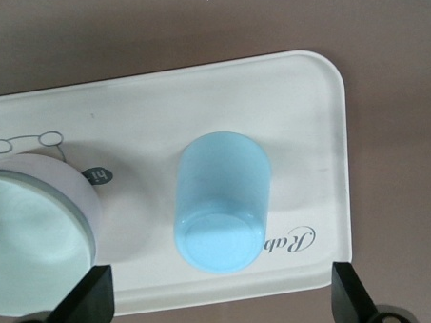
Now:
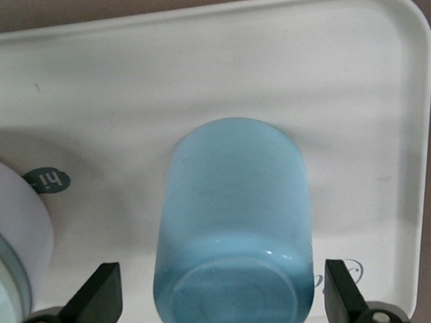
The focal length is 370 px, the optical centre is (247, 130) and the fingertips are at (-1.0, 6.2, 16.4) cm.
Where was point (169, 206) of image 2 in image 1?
[180, 188]
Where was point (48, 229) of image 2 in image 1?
[99, 208]
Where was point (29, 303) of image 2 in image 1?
[94, 251]
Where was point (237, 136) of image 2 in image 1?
[222, 144]
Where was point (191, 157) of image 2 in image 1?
[193, 158]
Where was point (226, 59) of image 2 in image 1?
[214, 96]
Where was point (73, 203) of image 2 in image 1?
[115, 191]
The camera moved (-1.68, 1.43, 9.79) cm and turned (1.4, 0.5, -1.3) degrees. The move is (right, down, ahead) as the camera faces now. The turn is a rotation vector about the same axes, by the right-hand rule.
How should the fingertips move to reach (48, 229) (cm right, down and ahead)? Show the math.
In image 1: (99, 208)
Lens distortion: small
Without the rotation = (99, 208) rotated by (-1.4, -0.5, 1.3) degrees = (93, 214)
Disparity in x = 93 - 48 = 45 px
Pixels from centre = 93 - 247 = -154 px
Depth = (focal length * move right - pixels from centre * move ahead) / disparity = (370 * (-1.68) - (-154) * 9.79) / 45 = (-621.6 - (-1507.66)) / 45 = 886.06 / 45 = 19.7 cm
Right of the camera = (x - centre x) * depth / focal length = (48 - 247) * 19.7 / 370 = -10.6 cm
Down from the camera = (y - centre y) * depth / focal length = (229 - 130) * 19.7 / 370 = 5.3 cm
From the fingertips = (right, down, depth) - fingertips = (-10.6, 5.3, 19.7) - (-1.0, 6.2, 16.4) = (-9.6, -0.9, 3.3) cm
Between the fingers? no
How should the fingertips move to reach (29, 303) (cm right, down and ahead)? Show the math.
In image 1: (94, 251)
Lens distortion: small
Without the rotation = (94, 251) rotated by (-1.4, -0.5, 1.3) degrees = (86, 258)
Disparity in x = 86 - 29 = 57 px
Pixels from centre = 86 - 247 = -161 px
Depth = (focal length * move right - pixels from centre * move ahead) / disparity = (370 * (-1.68) - (-161) * 9.79) / 57 = (-621.6 - (-1576.19)) / 57 = 954.59 / 57 = 16.7 cm
Right of the camera = (x - centre x) * depth / focal length = (29 - 247) * 16.7 / 370 = -9.8 cm
Down from the camera = (y - centre y) * depth / focal length = (303 - 130) * 16.7 / 370 = 7.8 cm
From the fingertips = (right, down, depth) - fingertips = (-9.8, 7.8, 16.7) - (-1.0, 6.2, 16.4) = (-8.8, 1.6, 0.3) cm
Between the fingers? no
